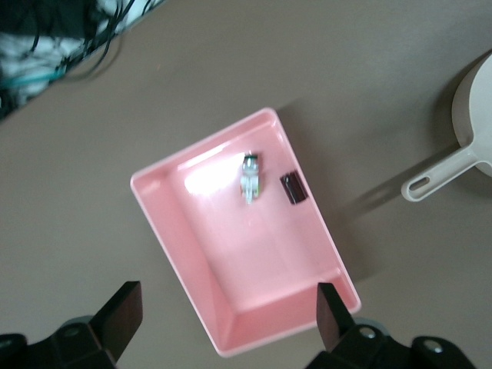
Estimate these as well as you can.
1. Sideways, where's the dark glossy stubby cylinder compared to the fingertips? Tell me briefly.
For the dark glossy stubby cylinder: 0.087 m right.
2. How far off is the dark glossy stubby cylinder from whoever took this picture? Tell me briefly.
About 0.499 m.
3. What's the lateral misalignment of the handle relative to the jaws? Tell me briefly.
0.303 m right, roughly.
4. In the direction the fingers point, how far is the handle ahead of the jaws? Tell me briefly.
About 0.264 m along the axis.
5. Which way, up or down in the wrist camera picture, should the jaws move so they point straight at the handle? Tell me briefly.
Direction: up.
